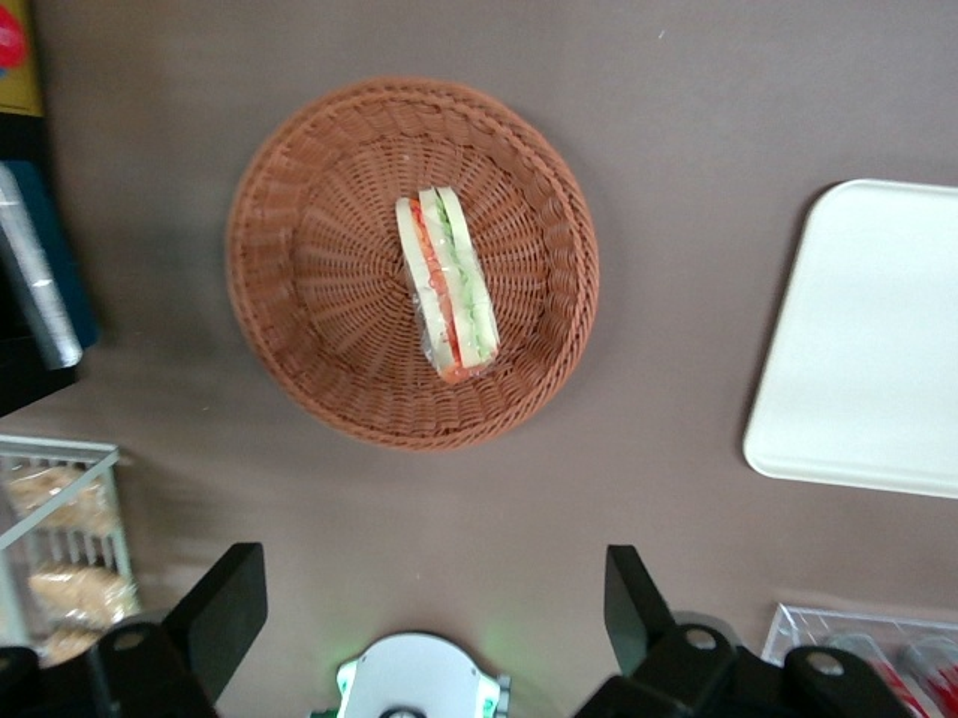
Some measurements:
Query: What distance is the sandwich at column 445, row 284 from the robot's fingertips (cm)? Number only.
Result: 26.8
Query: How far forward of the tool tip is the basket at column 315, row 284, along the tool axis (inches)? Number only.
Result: 14.0
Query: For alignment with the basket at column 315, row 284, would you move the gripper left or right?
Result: left
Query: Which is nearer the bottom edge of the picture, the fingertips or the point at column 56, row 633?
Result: the point at column 56, row 633
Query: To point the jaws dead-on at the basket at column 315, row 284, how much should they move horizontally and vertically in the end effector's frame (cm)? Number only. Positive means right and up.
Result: [-13.1, 6.6]
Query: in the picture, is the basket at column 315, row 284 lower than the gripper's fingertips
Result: no
